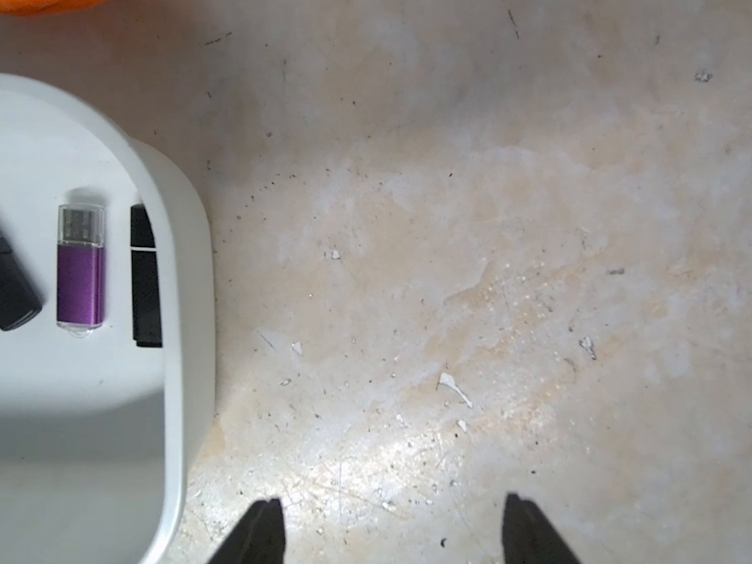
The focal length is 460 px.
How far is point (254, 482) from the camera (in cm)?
21.6
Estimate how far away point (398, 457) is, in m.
0.216
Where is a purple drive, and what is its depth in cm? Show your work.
Pixel: (81, 232)
Edge pixels: (80, 204), (80, 336)
Span in pixels = 336 - 204 = 132 px
Physical span: about 5.4 cm
Distance = focal length * physical span / span in pixels = 460 * 5.4 / 132 = 18.8 cm
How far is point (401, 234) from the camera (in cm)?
20.2
